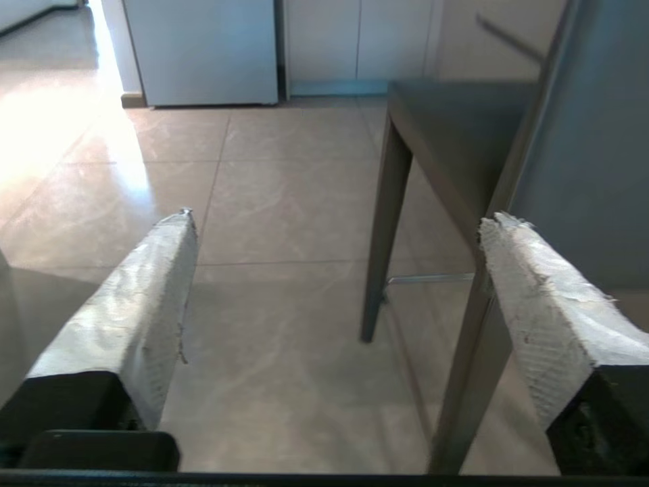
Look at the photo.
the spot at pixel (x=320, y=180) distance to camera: 5.1 ft.
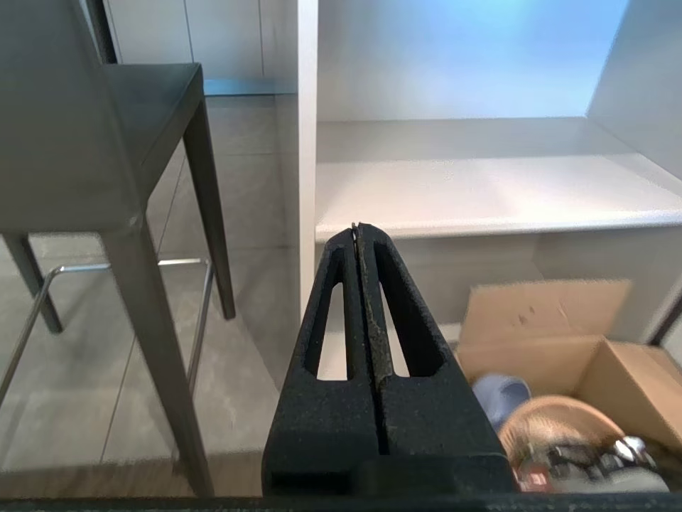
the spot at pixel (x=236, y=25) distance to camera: 6.7 ft.
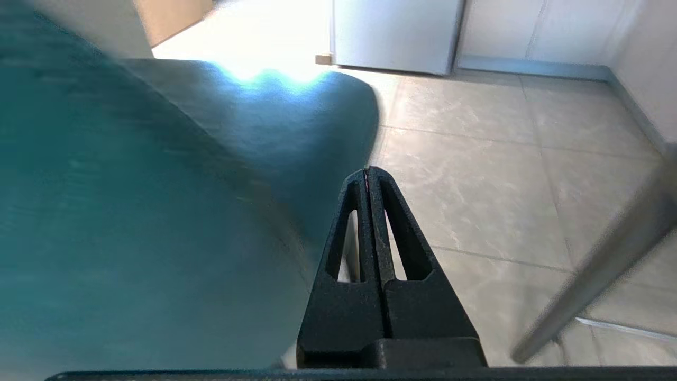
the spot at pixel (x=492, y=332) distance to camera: 2.6 ft.
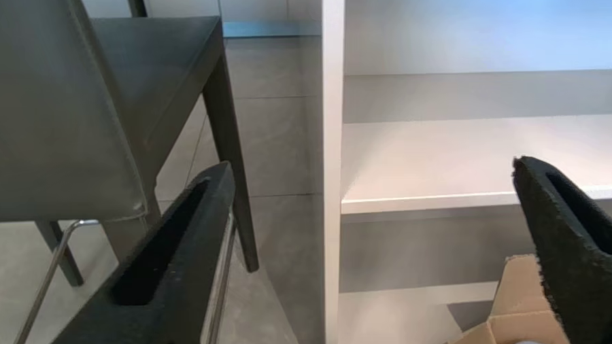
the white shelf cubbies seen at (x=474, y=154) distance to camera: 1.8 ft.
